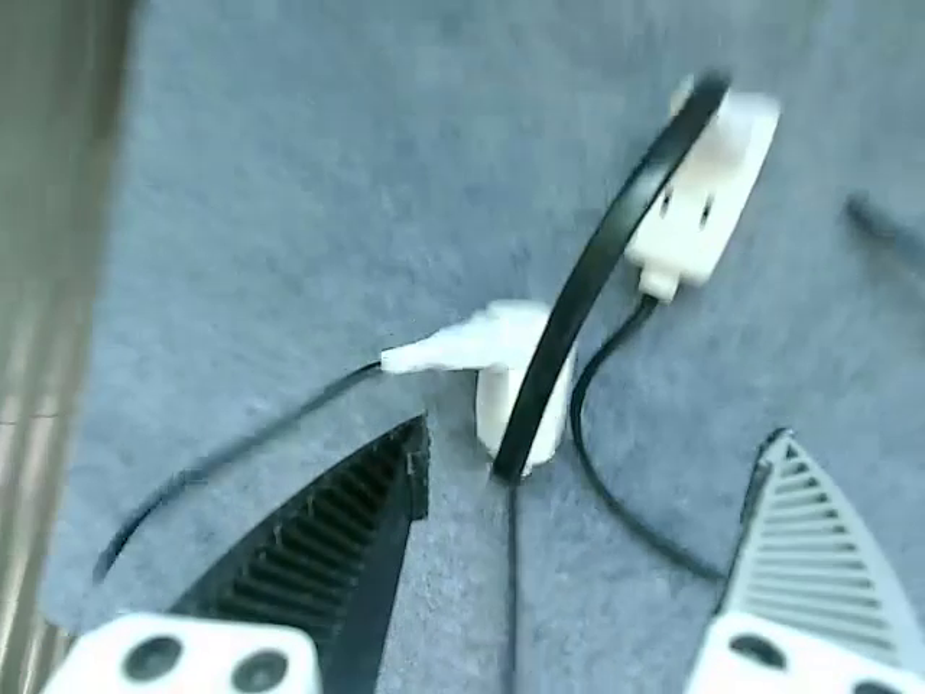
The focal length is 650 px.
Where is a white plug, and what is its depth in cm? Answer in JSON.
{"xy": [680, 242], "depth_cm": 20.0}
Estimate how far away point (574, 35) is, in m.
0.226
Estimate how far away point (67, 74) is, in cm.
31.4
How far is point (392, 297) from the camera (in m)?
0.259
